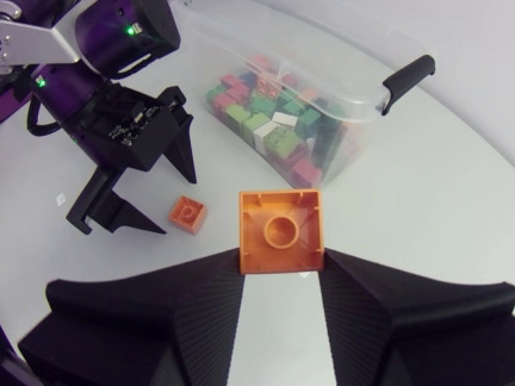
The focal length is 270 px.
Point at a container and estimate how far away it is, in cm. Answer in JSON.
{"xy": [268, 35], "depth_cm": 40.0}
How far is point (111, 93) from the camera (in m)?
0.167
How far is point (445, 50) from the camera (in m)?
0.431
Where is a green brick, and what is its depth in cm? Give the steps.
Location: (281, 141)
Edge pixels: (271, 132), (291, 153)
Size in the image = sqrt((291 - 271)^2 + (153 - 132)^2) = 29 px
Actual size ≈ 3.2 cm
Depth = focal length * actual size / size in the image = 270 * 3.2 / 29 = 29.8 cm
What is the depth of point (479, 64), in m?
0.390
